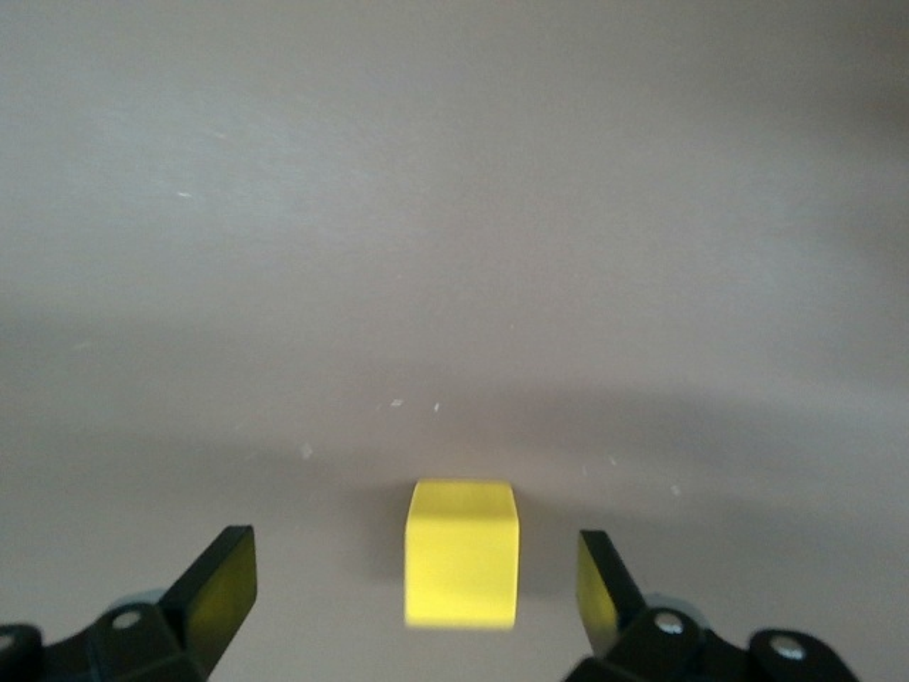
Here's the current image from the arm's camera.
Aligning the TCP with the block @ (463, 553) requires a shift to the right.
Aiming the end effector at the block @ (463, 553) requires, in the camera image, a move down.
